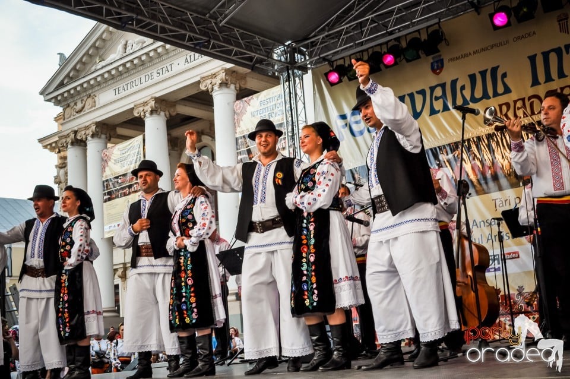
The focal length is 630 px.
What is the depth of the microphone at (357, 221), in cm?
569.5
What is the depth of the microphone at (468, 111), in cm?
452.3
